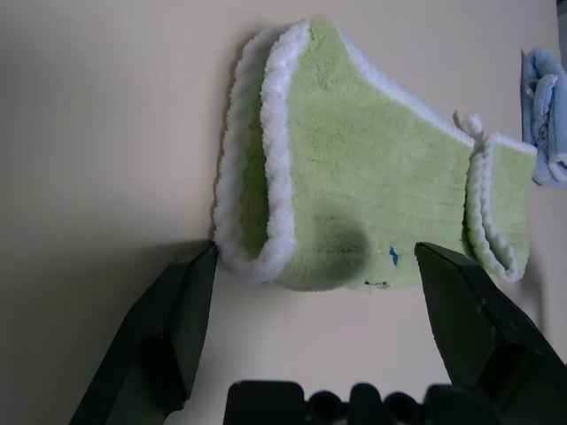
(1) nearer the camera? point [277, 120] or point [508, 382]
Solution: point [508, 382]
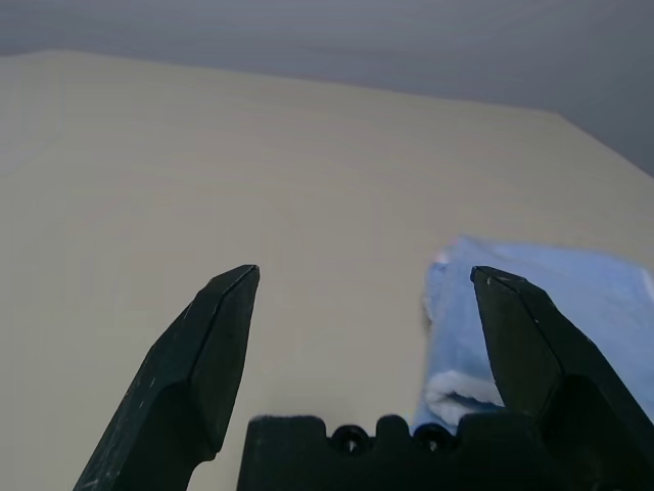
(2) nearer the camera? the light blue towel at [595, 297] or point [188, 249]
Solution: the light blue towel at [595, 297]
